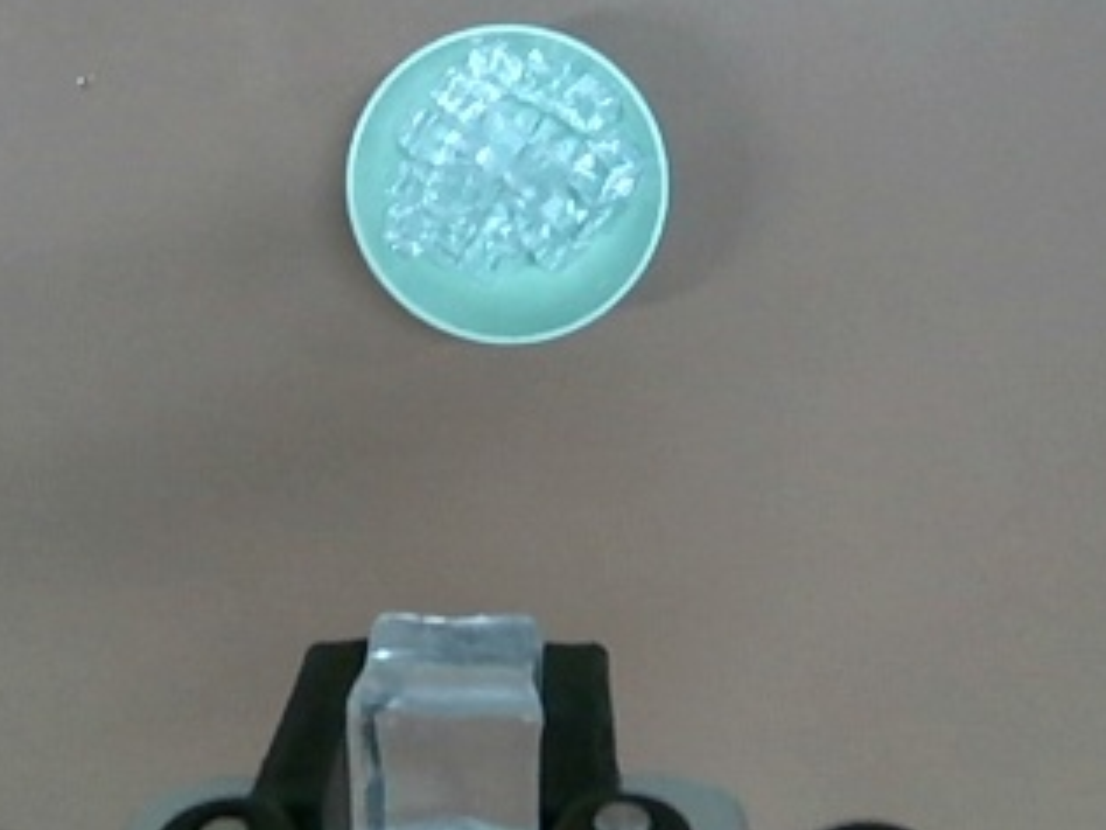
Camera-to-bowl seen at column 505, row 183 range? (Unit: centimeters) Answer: 58.5 cm
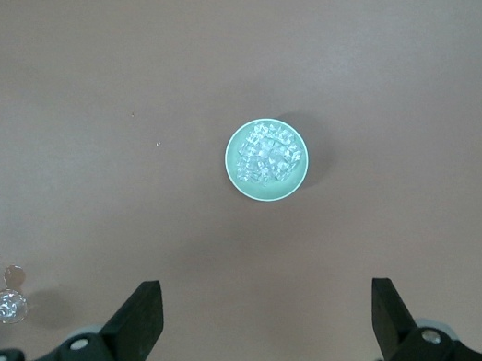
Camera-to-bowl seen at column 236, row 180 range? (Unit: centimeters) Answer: 58.6 cm
